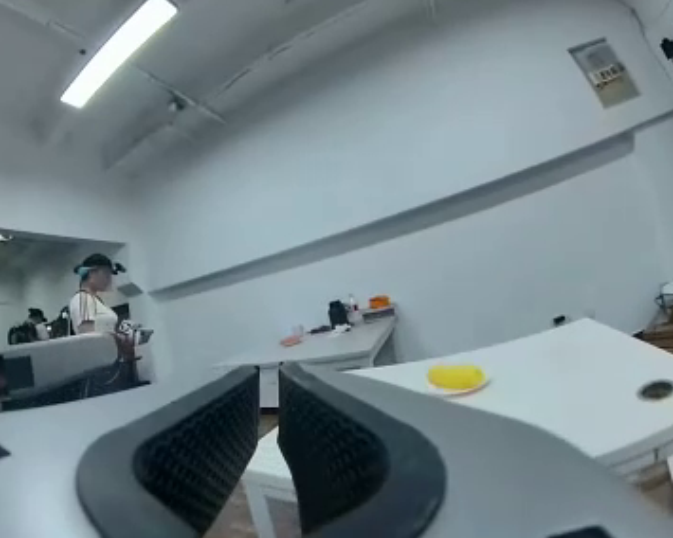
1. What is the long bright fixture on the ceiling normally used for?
It is normally used to light up the room.
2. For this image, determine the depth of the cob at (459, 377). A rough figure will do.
Roughly 0.6 metres
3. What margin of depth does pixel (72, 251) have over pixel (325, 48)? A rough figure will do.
Roughly 1.4 metres
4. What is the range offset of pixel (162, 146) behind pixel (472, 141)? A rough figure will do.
Roughly 0.7 metres
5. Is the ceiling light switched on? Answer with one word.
Yes
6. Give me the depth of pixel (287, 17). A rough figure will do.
Roughly 1.8 metres
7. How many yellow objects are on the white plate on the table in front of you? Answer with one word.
One
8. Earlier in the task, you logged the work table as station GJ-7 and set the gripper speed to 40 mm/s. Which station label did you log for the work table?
The work table was logged as station GJ-7.
